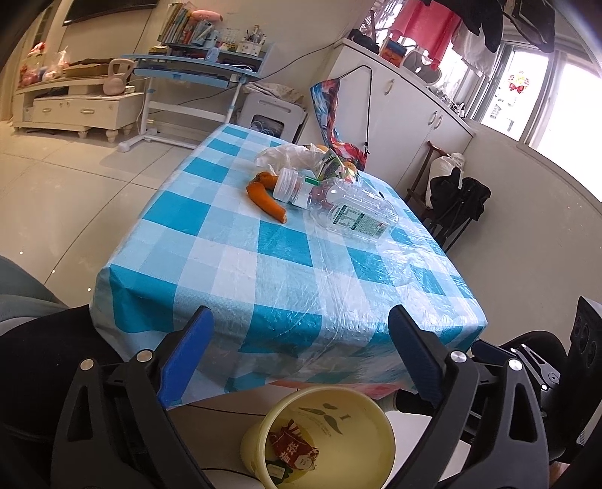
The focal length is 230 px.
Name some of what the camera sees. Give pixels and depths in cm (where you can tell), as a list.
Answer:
- plastic bag (286,154): 31.9 cm
- white-capped jar (292,186): 26.5 cm
- green carton (331,164): 29.8 cm
- yellow bin (339,421): 34.1 cm
- blue checked table (263,263): 19.5 cm
- crushed clear bottle (358,211)

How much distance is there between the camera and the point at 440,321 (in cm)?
23.0

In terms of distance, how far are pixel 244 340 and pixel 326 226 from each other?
18.2 centimetres

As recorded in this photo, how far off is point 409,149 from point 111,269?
1.69 metres

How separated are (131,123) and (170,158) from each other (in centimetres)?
48.2

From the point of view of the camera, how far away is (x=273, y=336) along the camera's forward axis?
0.16m

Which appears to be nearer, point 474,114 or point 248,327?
point 248,327

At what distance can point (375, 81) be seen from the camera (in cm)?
108.0

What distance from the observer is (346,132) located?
128.6 cm

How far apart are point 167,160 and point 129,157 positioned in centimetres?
23.7

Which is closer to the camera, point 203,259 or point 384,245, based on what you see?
point 203,259

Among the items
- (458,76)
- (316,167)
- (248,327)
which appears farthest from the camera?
(458,76)

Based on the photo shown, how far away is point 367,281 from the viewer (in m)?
0.24

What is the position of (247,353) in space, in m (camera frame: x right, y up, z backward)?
(-0.044, -0.090, -0.173)

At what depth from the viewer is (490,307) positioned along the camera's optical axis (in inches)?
38.07

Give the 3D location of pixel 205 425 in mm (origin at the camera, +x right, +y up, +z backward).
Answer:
(-206, -396, -358)

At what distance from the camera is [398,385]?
336mm

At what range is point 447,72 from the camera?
127.1 cm
